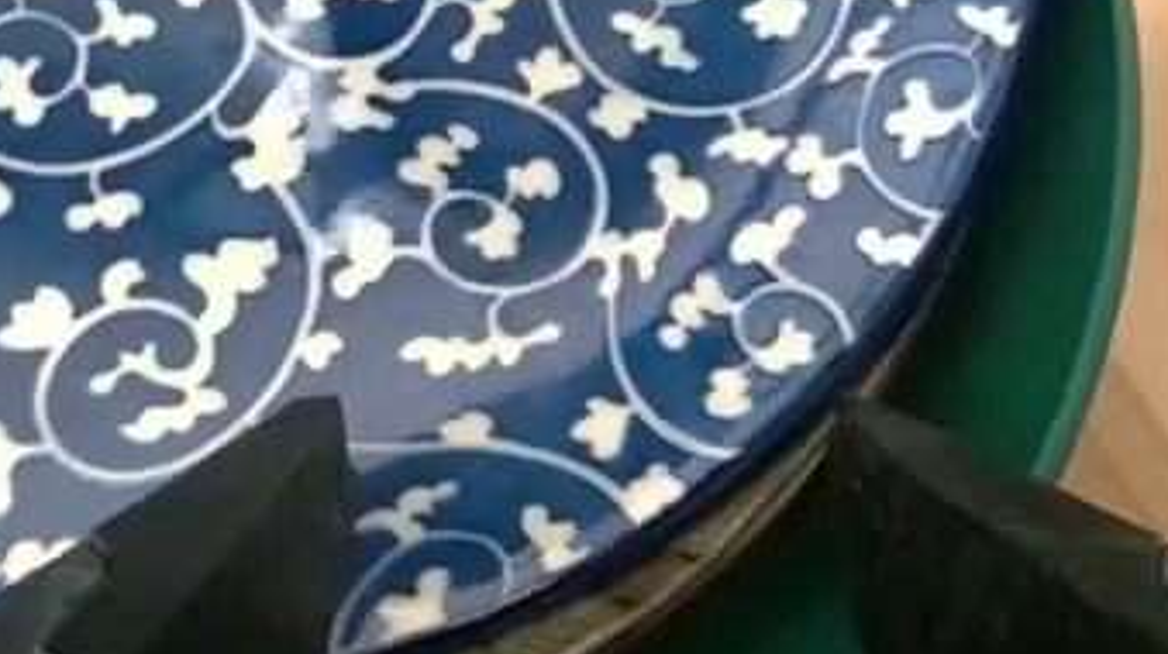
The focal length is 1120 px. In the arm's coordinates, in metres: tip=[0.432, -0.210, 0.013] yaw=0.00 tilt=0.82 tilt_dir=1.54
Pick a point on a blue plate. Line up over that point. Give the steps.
Blue plate: at (111, 29)
Spot straight below the gripper: (588, 445)
Offset right in the picture: about -0.053 m
Offset up in the picture: about 0.049 m
Picture right, in the arm's axes = (cos(yaw), sin(yaw)) = (cos(0.00), sin(0.00)) = (1.000, 0.000)
Picture up, in the arm's axes = (-sin(yaw), cos(yaw)) = (0.000, 1.000)
Move = offset right * picture right + offset up * picture up = -0.053 * (1.000, 0.000) + 0.049 * (0.000, 1.000) = (-0.053, 0.049) m
Goal = tip + move = (0.432, -0.210) + (-0.053, 0.049) = (0.379, -0.161) m
Length of the move = sqrt((-0.053)^2 + 0.049^2) = 0.072 m
Lined up already (within 0.02 m)? 0.072 >= 0.02, so no
